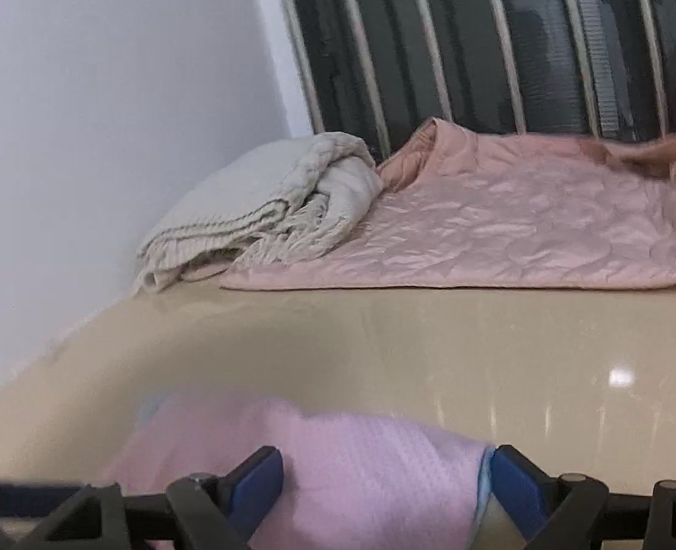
[request] What's the distance to the pink garment at (365, 485) from the camera position?
A: 1.0 inches
B: 10.8 inches
C: 2.2 inches
D: 4.9 inches
[reply] D
[request] Along the viewing direction, how far away is the point at (478, 468)?
A: 4.7 inches
B: 10.3 inches
[reply] A
[request] what is distance of the point at (641, 115) to the camera
A: 26.4 inches
B: 12.2 inches
[reply] A
[request] How far is the point at (658, 345) from where the picture was taken?
A: 7.6 inches
B: 3.5 inches
[reply] A
